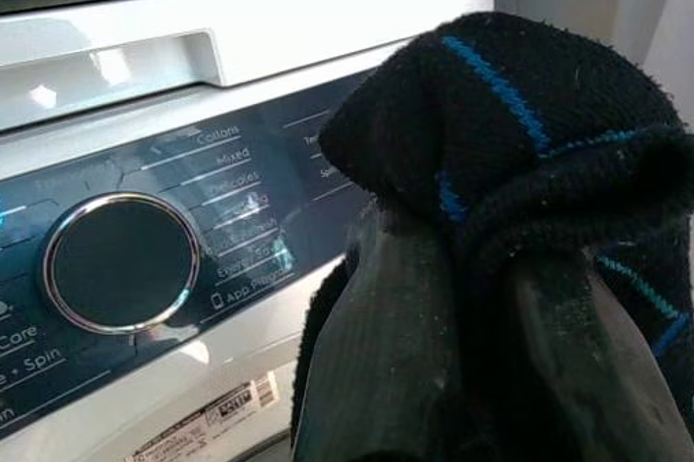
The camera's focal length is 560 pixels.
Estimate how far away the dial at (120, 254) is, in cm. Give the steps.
Real size: about 5.5 cm
Endpoints: (120, 192), (120, 333)
Size in the image = 333 - 192 = 141 px
Distance = focal length * real size / size in the image = 560 * 5.5 / 141 = 21.8 cm
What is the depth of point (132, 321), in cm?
21.6
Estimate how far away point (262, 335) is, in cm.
27.3
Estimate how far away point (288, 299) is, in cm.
27.9
